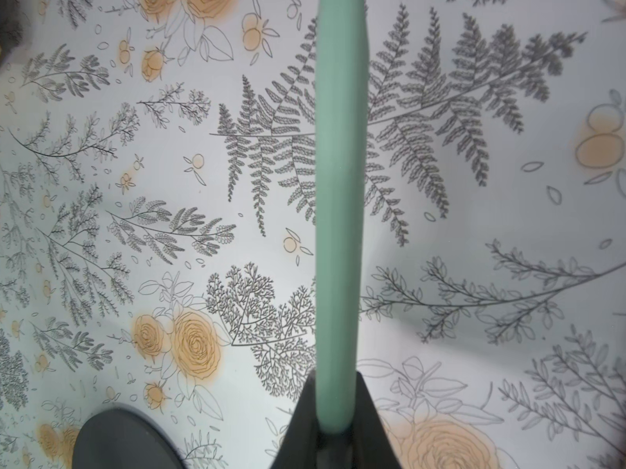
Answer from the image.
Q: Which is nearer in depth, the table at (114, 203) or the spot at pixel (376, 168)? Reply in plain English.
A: In the comparison between the table at (114, 203) and the spot at pixel (376, 168), the closer to the camera is the spot at pixel (376, 168).
